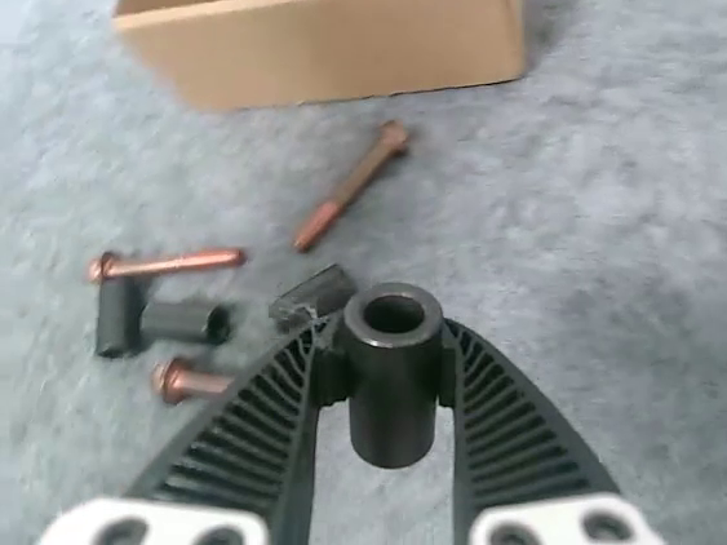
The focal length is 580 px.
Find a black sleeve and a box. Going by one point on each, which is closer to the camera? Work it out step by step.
Black sleeve: pixel (390, 404), depth ≈ 11.9 cm
Box: pixel (324, 48), depth ≈ 26.8 cm
Depths: 11.9 < 26.8
Answer: black sleeve
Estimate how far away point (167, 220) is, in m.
0.299
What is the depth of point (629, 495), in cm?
19.5
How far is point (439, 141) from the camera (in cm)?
27.7
